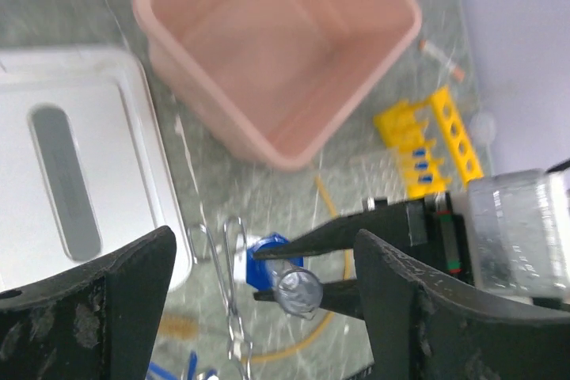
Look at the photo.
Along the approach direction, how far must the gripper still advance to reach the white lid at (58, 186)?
About 14.8 centimetres.

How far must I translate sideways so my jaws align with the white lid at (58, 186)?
Approximately 22.8 centimetres to the left.

